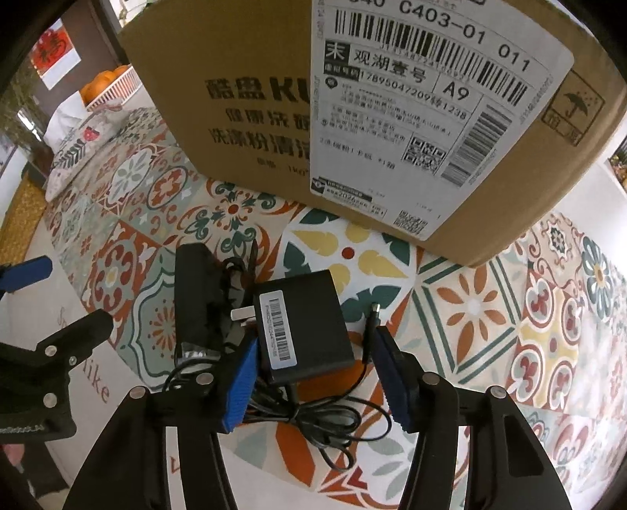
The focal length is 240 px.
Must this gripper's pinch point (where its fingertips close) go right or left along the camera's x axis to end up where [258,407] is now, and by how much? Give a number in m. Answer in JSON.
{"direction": "left", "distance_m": 0.028}

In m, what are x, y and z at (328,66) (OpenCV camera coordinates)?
(0.004, -0.070, 0.061)

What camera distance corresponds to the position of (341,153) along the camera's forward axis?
0.331ft

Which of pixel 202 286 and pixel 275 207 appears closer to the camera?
pixel 202 286

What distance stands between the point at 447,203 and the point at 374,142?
4.3 cm

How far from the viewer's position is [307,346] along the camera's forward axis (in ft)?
0.34

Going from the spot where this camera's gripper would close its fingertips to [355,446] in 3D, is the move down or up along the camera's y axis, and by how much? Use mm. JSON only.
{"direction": "down", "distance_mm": 66}

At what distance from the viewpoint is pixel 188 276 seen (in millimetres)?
127

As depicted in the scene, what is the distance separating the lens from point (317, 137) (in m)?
0.10

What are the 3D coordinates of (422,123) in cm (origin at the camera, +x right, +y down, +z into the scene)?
(3.7, -5.1, 6.8)

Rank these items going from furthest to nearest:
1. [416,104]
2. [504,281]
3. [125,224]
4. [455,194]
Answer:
[125,224]
[504,281]
[455,194]
[416,104]

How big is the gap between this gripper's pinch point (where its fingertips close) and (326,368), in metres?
0.03

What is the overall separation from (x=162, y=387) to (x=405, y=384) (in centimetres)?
15.8

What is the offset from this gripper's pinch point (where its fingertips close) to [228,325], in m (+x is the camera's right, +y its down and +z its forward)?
(-0.053, -0.004, 0.005)

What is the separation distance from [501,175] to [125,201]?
0.31 m

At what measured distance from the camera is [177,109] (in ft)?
0.35

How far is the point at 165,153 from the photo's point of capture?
21.3cm

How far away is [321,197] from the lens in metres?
0.14

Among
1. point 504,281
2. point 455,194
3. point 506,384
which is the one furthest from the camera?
point 504,281

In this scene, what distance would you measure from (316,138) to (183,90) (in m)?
0.08

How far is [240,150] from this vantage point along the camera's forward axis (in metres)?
0.13

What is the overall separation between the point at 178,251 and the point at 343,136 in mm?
116

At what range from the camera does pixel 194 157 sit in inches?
6.17

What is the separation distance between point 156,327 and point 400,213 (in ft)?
0.59

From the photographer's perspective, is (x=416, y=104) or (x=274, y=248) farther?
(x=274, y=248)

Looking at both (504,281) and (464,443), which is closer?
(464,443)

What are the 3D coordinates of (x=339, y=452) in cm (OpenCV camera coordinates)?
(1.3, 10.6, 11.1)
